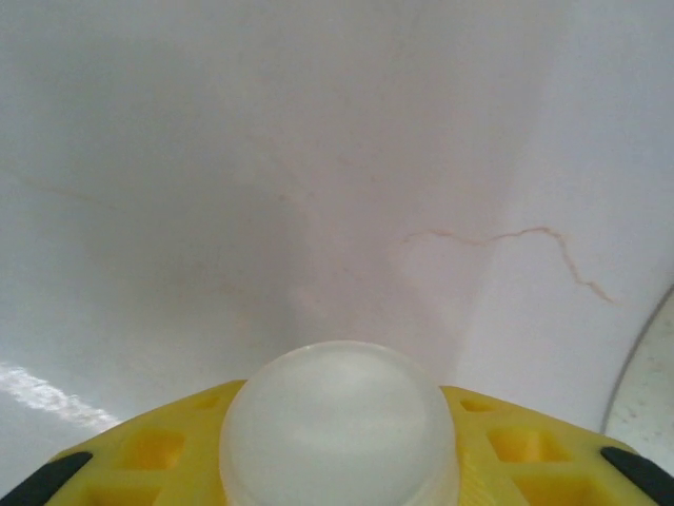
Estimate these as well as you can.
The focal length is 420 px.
How far back from the lens is the spot at pixel x=271, y=339? It's about 118 mm away.
Does the spot at pixel x=356, y=201 lie beyond 50 mm of the camera? yes
If you stretched a string from the spot at pixel x=271, y=339 straight to the spot at pixel x=365, y=210, how long would it be? Close to 46 mm.
Could you check which is nearer to the camera, the spot at pixel x=279, y=80 or the spot at pixel x=96, y=462? The spot at pixel x=96, y=462 is closest.
Find the real distance, not the image one, between the spot at pixel x=96, y=462 and the spot at pixel x=133, y=81. The distance is about 71 mm.
How far is the spot at pixel x=356, y=201 from the spot at pixel x=48, y=78? 74 mm or so.
How far from the camera would you say the spot at pixel x=133, y=81 is? It's about 85 mm away.
